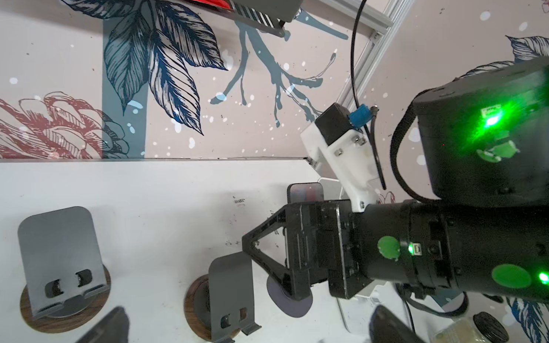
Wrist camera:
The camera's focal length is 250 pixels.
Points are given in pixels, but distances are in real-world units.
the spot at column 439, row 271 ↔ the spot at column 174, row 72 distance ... 530 millimetres
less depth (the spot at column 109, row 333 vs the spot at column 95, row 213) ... the spot at column 109, row 333
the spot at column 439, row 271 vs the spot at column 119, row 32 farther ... the spot at column 119, row 32
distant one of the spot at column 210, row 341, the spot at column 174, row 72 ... the spot at column 174, row 72
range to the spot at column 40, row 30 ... 358 millimetres
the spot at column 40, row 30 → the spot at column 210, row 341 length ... 509 millimetres
